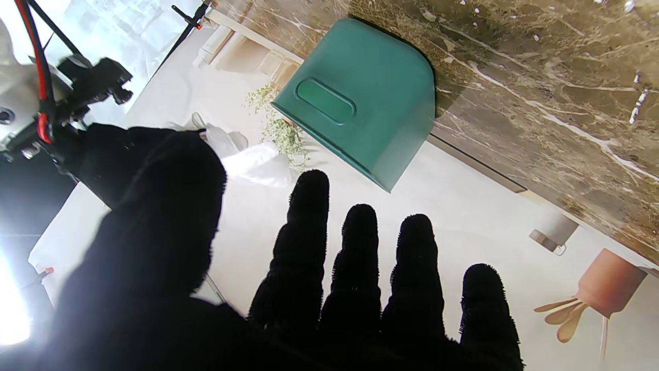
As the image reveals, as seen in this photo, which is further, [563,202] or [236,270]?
[236,270]

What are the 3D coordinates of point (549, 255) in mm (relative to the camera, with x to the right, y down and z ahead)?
(398, 121, 515)

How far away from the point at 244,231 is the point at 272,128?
305 millimetres

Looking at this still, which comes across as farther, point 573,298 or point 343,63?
point 573,298

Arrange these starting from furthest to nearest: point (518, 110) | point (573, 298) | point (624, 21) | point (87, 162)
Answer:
point (573, 298)
point (518, 110)
point (87, 162)
point (624, 21)

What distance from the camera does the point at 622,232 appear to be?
1.235 ft

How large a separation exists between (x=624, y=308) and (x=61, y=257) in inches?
62.94

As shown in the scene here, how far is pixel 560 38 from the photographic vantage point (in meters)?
0.186

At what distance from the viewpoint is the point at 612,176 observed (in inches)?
11.05

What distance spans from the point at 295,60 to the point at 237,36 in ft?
1.054

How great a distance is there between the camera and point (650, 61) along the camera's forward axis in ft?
0.520

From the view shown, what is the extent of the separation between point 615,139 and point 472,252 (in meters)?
0.373

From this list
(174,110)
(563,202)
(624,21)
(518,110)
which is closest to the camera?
(624,21)

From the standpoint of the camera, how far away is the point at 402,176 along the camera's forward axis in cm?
64.9

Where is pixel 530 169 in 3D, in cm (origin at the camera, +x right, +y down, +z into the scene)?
(27.8, -2.9, 39.4)

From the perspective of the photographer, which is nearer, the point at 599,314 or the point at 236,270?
the point at 599,314

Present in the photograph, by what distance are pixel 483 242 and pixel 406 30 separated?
443 mm

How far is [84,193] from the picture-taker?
1037 mm

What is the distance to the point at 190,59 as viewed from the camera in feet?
3.337

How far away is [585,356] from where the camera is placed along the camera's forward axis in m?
0.457

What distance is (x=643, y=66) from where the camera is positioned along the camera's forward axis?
16.4 cm

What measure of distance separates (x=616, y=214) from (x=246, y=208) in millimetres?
758

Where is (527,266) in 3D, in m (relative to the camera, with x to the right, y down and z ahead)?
(0.364, 0.143, 0.524)
